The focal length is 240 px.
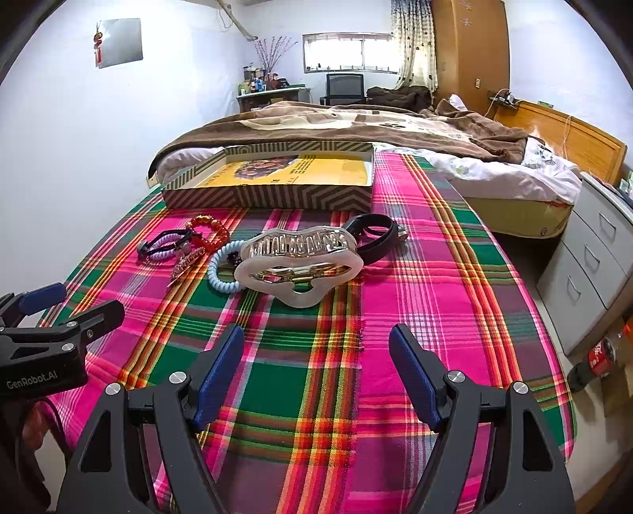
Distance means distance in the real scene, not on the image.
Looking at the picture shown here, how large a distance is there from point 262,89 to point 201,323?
292.0 centimetres

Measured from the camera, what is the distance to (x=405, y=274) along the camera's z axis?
0.666 ft

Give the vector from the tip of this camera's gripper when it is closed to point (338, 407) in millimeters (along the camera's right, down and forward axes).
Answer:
(13, 45, -6)

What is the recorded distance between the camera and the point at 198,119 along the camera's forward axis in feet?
5.487

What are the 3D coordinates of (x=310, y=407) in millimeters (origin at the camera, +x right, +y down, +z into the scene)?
(-2, 82, 124)

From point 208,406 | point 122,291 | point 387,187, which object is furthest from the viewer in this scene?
point 387,187

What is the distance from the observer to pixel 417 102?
1950 millimetres

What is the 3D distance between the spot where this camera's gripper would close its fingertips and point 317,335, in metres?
0.037

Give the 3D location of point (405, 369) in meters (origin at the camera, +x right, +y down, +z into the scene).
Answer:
(0.039, 0.044, 0.092)

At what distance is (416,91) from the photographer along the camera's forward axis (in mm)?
1916

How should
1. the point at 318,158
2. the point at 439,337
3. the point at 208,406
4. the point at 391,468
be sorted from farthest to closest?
the point at 318,158, the point at 439,337, the point at 391,468, the point at 208,406

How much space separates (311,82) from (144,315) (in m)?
3.050

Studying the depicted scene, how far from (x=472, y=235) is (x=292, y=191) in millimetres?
222

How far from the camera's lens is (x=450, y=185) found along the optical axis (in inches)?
13.78

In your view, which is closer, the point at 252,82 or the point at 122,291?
the point at 122,291

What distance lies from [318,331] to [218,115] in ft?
8.234

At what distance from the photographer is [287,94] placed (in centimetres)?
221.7

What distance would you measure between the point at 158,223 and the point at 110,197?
1.255 m

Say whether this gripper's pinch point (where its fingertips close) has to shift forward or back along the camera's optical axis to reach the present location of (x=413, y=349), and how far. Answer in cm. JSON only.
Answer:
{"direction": "back", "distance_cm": 4.0}

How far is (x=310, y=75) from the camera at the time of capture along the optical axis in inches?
87.75

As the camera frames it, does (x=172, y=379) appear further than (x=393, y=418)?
No

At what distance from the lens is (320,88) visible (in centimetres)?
231.2

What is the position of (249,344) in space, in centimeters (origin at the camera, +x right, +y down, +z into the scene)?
(-4.6, 5.5, 16.0)

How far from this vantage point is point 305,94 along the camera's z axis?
2.276 meters

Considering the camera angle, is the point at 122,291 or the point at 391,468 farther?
the point at 122,291

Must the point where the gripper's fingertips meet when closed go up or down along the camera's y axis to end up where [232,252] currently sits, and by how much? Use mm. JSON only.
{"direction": "up", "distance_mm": 49}

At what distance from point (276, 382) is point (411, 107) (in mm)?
2664
